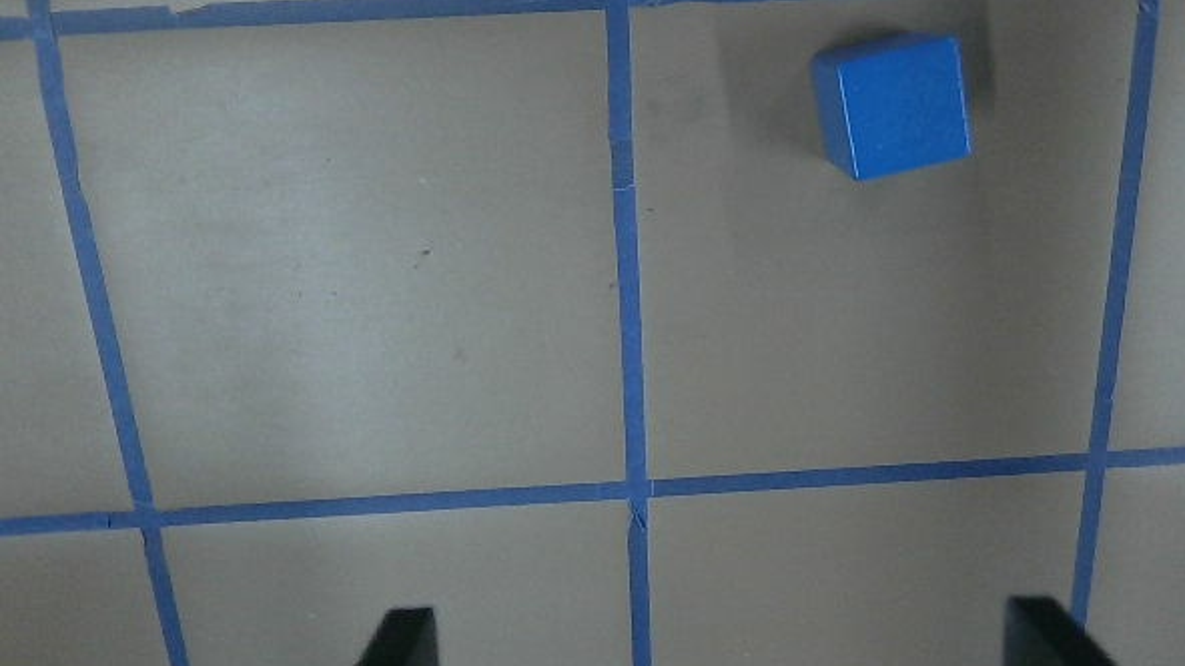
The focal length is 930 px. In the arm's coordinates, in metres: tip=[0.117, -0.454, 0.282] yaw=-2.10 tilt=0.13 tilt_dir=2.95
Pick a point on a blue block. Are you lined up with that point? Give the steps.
Blue block: pixel (889, 95)
Going straight down, the gripper lands at: (645, 271)
Offset right in the picture ≈ 0.098 m
Offset up in the picture ≈ 0.080 m
Picture right, in the arm's axes = (cos(yaw), sin(yaw)) = (cos(-2.10), sin(-2.10)) = (-0.505, -0.863)
Picture up, in the arm's axes = (-sin(yaw), cos(yaw)) = (0.863, -0.505)
Move = offset right × picture right + offset up × picture up = 0.098 × (-0.505, -0.863) + 0.080 × (0.863, -0.505) = (0.020, -0.125) m
Target = tip + move = (0.117, -0.454) + (0.020, -0.125) = (0.137, -0.579) m
Distance to move = √(0.020² + (-0.125)²) = 0.127 m
Lined up (within 0.02 m)? 0.127 ≥ 0.02, so no
